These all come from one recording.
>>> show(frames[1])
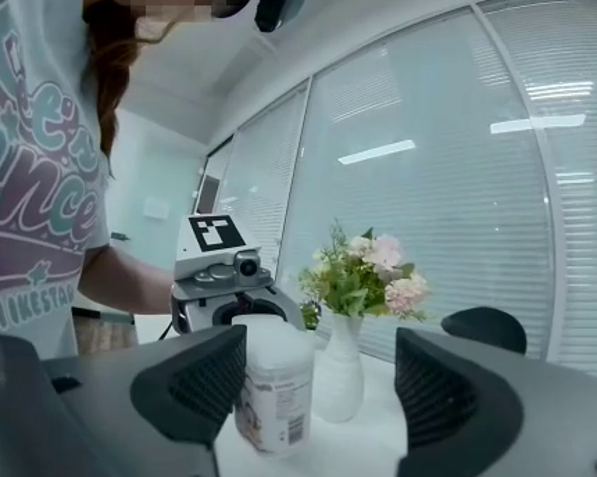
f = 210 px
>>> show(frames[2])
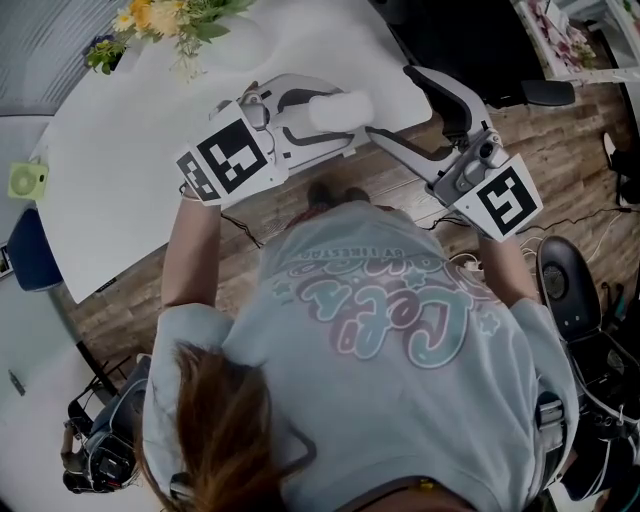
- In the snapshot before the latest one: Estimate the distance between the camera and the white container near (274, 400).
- 0.109 m, roughly.
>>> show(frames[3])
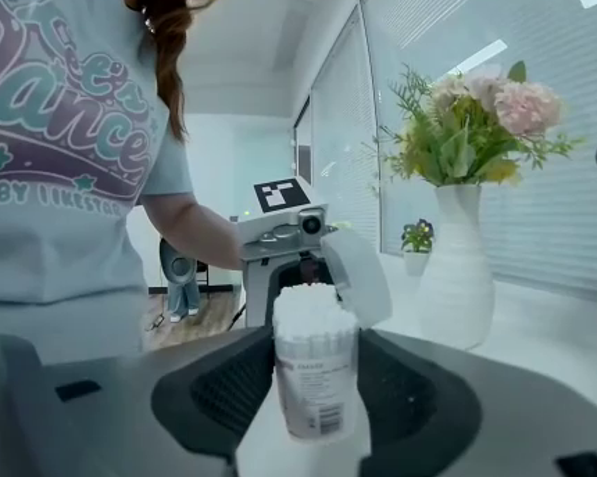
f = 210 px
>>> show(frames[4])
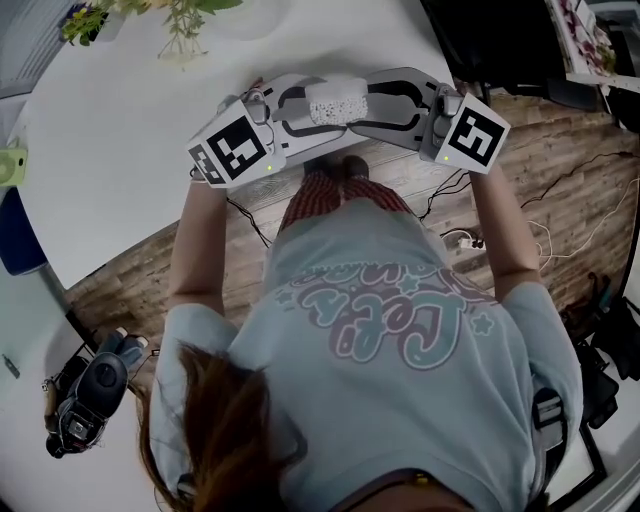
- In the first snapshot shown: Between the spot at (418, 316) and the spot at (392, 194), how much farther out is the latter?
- 0.432 m farther.
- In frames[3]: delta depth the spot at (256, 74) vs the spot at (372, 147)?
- by 1.695 m
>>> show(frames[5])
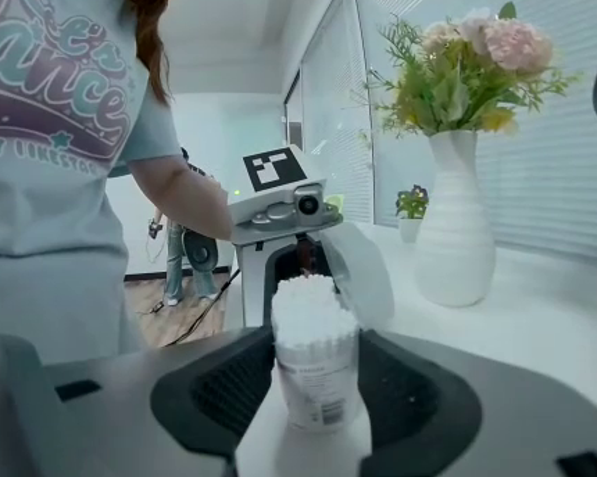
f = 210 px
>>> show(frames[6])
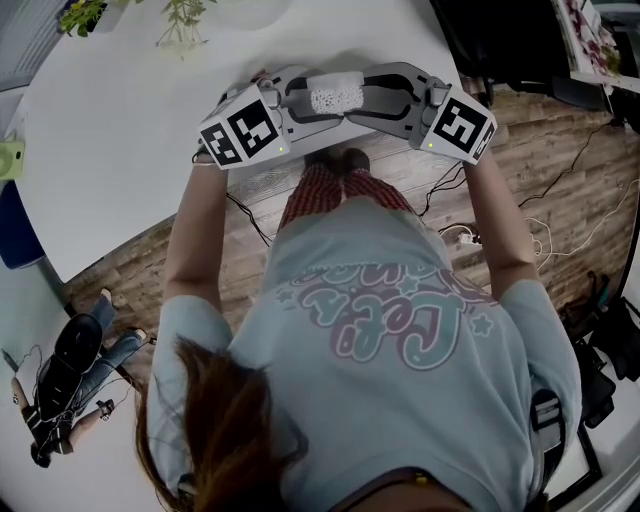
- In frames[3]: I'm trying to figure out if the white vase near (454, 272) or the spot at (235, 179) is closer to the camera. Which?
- Looks like the white vase near (454, 272).
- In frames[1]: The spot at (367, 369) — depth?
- The spot at (367, 369) sits about 0.519 m away.
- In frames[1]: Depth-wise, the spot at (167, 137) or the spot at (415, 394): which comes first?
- The spot at (415, 394) is closer to the camera.
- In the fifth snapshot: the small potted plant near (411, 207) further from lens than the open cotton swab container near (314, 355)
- Yes
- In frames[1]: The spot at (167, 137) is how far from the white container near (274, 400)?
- I'd say 3.175 m.
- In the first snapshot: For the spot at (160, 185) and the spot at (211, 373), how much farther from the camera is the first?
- Close to 2.299 m.
